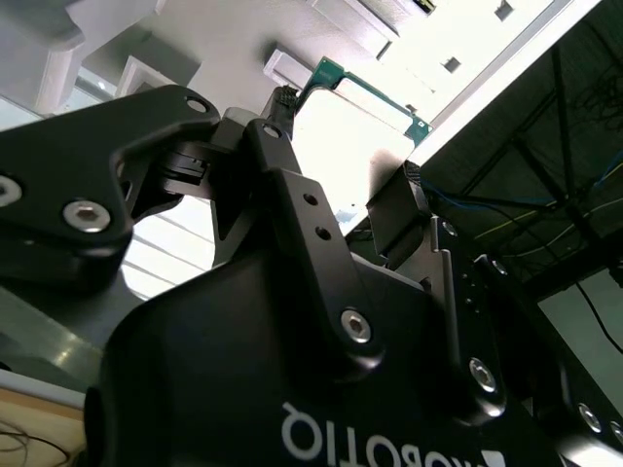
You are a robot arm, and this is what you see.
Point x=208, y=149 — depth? Roughly 108 millimetres from the viewpoint.
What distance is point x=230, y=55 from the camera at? Maybe 246 millimetres.
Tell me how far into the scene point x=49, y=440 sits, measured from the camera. About 982 millimetres.
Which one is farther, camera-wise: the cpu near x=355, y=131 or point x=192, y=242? Point x=192, y=242, it's more distant.
